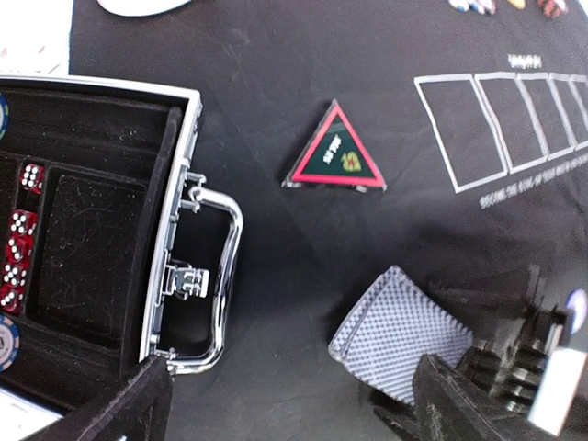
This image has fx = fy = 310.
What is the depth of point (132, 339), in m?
0.13
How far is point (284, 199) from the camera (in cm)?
19.2
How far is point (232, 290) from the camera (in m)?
0.18
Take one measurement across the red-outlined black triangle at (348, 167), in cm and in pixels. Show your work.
Physical span ≈ 5.8 cm
Opposite edges: (309, 143), (384, 189)
Span in pixels = √((384 - 309)² + (189 - 143)²) = 88 px
